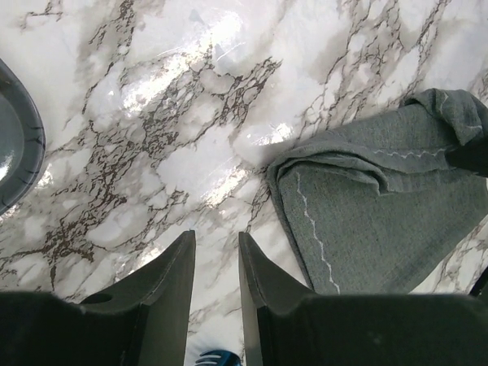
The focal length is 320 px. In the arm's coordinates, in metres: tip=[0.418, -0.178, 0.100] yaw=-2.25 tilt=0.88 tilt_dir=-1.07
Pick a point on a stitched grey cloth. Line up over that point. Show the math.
Stitched grey cloth: pixel (372, 205)
Going straight down, the gripper lands at: (172, 218)
Error right in the picture ≈ 0.188 m
Error up in the picture ≈ 0.001 m
Picture right, in the arm's axes = (cos(yaw), sin(yaw)) = (cos(-2.25), sin(-2.25)) = (-0.628, -0.778)
Picture up, in the arm's axes = (-sin(yaw), cos(yaw)) = (0.778, -0.628)
Move = error right * picture right + error up * picture up = 0.188 * (-0.628, -0.778) + 0.001 * (0.778, -0.628) = (-0.117, -0.147) m
Goal = tip + move = (0.418, -0.178) + (-0.117, -0.147) = (0.301, -0.325) m
Distance to move = sqrt((-0.117)^2 + (-0.147)^2) = 0.188 m
Lined up before moving (within 0.02 m)? 0.188 >= 0.02, so no
